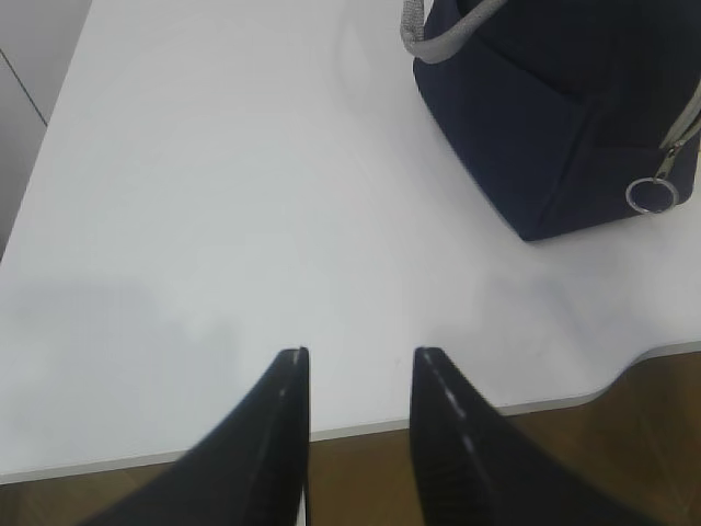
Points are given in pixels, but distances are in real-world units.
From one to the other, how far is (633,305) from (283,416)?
0.35 meters

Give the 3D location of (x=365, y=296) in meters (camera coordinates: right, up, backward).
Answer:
(0.011, -0.037, -0.390)

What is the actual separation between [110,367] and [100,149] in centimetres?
23.1

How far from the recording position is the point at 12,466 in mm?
333

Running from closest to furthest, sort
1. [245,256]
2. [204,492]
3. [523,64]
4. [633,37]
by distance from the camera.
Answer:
[204,492]
[633,37]
[523,64]
[245,256]

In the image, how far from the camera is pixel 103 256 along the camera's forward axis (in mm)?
428

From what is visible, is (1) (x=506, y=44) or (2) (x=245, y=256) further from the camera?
(2) (x=245, y=256)

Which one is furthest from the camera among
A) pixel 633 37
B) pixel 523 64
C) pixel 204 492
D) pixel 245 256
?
pixel 245 256

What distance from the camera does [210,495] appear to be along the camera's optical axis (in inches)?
2.59

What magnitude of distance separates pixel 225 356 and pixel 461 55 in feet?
0.90

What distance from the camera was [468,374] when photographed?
13.75 inches

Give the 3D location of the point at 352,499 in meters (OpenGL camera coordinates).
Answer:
(0.001, -0.159, -0.340)

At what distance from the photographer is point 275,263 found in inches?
16.28

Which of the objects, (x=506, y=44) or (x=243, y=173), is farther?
(x=243, y=173)

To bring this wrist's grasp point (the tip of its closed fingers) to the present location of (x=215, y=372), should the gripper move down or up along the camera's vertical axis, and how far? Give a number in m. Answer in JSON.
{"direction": "down", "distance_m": 0.050}

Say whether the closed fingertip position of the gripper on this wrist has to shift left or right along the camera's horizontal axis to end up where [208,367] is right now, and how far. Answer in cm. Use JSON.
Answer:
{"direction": "left", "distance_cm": 9.9}

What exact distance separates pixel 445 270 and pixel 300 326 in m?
0.11

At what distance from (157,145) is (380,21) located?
285 millimetres

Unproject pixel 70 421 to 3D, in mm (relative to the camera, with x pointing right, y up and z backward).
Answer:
(-179, -113, -349)

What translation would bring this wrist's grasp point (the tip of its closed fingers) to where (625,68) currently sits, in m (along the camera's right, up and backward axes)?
(0.139, 0.126, -0.160)

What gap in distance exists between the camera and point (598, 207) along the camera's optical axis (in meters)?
0.37

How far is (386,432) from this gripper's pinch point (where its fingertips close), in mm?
237

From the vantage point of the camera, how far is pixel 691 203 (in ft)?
1.38

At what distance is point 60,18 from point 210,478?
2.614 feet

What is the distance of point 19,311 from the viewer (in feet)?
1.32

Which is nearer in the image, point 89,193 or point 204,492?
point 204,492

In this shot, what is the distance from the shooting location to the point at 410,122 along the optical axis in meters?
0.50
